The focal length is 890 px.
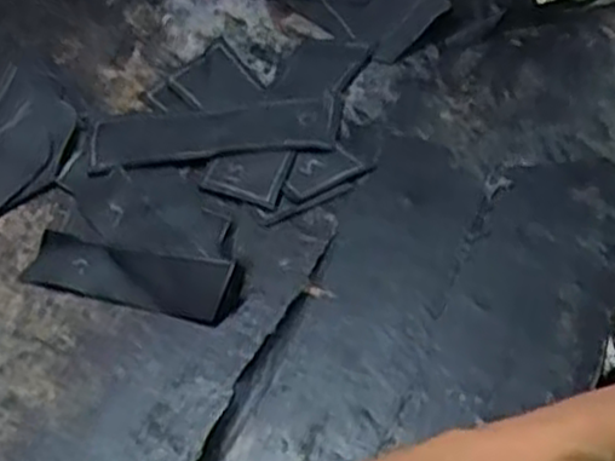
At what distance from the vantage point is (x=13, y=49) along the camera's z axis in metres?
0.599

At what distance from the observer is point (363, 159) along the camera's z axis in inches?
19.74

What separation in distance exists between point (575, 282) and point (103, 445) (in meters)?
0.234

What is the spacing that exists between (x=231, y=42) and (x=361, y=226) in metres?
0.182

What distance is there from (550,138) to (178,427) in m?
0.252

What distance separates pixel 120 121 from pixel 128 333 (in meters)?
0.148

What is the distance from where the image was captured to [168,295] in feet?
1.494

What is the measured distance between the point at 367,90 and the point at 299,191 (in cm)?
9.2

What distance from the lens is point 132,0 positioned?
2.029ft

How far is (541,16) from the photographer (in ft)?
1.819

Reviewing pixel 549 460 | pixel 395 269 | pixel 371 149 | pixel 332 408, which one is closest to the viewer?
pixel 549 460

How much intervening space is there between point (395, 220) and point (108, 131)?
7.16 inches

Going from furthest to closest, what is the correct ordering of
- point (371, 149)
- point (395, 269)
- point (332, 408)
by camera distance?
1. point (371, 149)
2. point (395, 269)
3. point (332, 408)

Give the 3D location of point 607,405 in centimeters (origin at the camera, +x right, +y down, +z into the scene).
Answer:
(9.8, 5.7, 28.6)

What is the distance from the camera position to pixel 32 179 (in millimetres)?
516

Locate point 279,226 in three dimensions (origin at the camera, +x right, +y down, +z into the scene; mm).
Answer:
(-14, -3, 480)

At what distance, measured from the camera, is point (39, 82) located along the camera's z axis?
22.00 inches

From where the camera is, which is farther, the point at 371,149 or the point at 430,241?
the point at 371,149

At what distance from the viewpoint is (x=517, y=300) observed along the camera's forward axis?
0.437 m

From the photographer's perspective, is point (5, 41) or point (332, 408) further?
point (5, 41)

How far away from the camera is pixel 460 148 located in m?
0.500

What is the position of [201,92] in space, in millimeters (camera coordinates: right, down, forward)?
(-63, -85, 550)

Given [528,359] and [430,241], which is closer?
[528,359]
